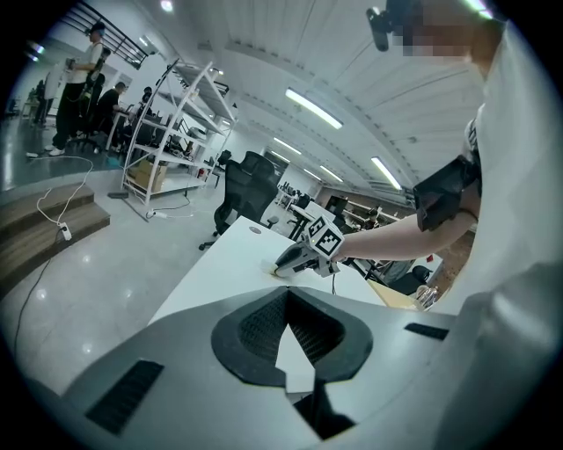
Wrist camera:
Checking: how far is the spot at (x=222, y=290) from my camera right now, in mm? 228 mm
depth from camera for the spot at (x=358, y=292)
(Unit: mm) 515 mm
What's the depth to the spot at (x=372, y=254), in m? 0.299 m
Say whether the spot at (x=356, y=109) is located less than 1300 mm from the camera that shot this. nope
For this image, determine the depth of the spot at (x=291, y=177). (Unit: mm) 5281 mm
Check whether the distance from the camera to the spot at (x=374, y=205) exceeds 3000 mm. yep
